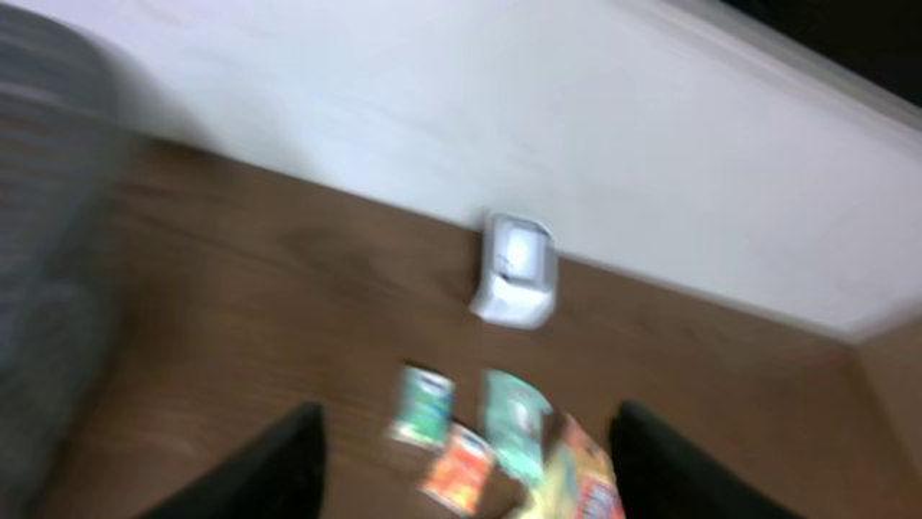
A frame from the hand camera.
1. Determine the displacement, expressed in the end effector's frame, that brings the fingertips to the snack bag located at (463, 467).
0.3 cm to the left, 32.5 cm down and 26.2 cm forward.
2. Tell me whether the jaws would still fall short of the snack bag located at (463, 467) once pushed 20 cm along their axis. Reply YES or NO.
YES.
